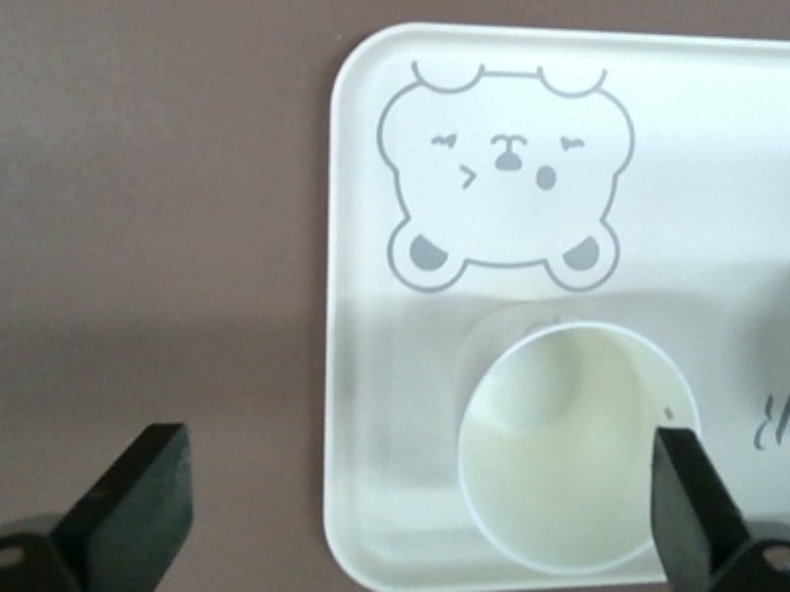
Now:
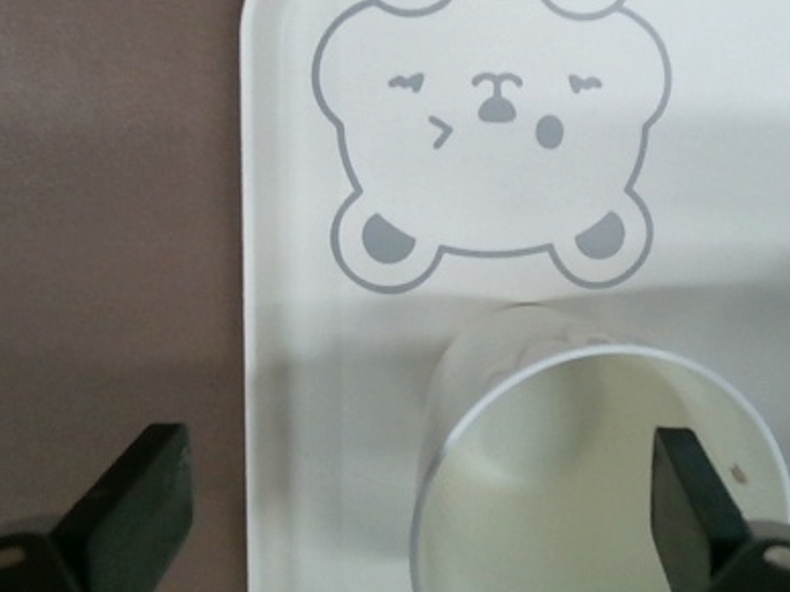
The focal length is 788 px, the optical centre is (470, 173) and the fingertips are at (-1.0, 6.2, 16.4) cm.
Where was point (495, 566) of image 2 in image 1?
[501, 485]
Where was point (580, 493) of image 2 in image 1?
[566, 441]
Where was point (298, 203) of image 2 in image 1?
[365, 225]
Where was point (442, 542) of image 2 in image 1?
[464, 475]
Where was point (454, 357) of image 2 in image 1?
[474, 341]
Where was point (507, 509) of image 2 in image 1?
[510, 451]
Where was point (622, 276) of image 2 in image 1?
[597, 283]
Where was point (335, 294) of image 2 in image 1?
[389, 292]
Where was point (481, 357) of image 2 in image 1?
[495, 337]
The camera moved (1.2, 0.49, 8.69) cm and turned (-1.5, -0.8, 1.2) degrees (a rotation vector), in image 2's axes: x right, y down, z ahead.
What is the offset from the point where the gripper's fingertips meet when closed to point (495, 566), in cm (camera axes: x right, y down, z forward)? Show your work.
In image 1: (501, 485)
Lens distortion: small
Without the rotation = (501, 485) rotated by (1.5, 0.8, -1.2) degrees = (518, 461)
Parallax in y = 461 − 566 = -105 px
Pixels from centre = 461 − 173 = 288 px
Depth = (focal length × move down − pixels from centre × move ahead) / parallax = (788 × 0.49 − 288 × 8.69) / (-105) = (386.12 − 2502.72) / (-105) = -2116.6 / (-105) = 20.2 cm
Right of the camera = (x − centre x) × depth / focal length = (495 − 470) × 20.2 / 788 = 0.6 cm
Down from the camera = (y − centre y) × depth / focal length = (566 − 173) × 20.2 / 788 = 10.1 cm
Offset = (right, down, depth) − fingertips = (0.6, 10.1, 20.2) − (-1.0, 6.2, 16.4) = (1.6, 3.9, 3.8) cm
Would closing now pinch that exact spot? no
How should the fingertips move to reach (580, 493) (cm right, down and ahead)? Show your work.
In image 1: (566, 441)
Lens distortion: small
Without the rotation = (566, 441) rotated by (1.5, 0.8, -1.2) degrees = (582, 416)
Parallax in y = 416 − 493 = -77 px
Pixels from centre = 416 − 173 = 243 px
Depth = (focal length × move down − pixels from centre × move ahead) / parallax = (788 × 0.49 − 243 × 8.69) / (-77) = (386.12 − 2111.67) / (-77) = -1725.55 / (-77) = 22.4 cm
Right of the camera = (x − centre x) × depth / focal length = (580 − 470) × 22.4 / 788 = 3.1 cm
Down from the camera = (y − centre y) × depth / focal length = (493 − 173) × 22.4 / 788 = 9.1 cm
Offset = (right, down, depth) − fingertips = (3.1, 9.1, 22.4) − (-1.0, 6.2, 16.4) = (4.1, 2.9, 6.0) cm
Would closing now pinch that exact spot? no
